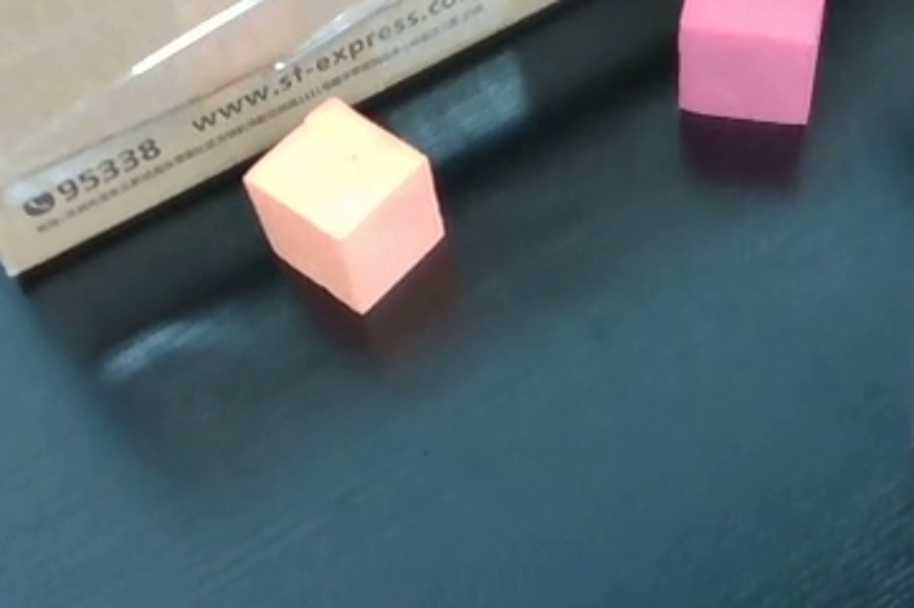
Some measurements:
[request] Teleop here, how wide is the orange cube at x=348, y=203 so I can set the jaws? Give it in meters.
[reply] Approx. 0.050 meters
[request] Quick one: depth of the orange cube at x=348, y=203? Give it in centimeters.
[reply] Approx. 41.0 centimeters
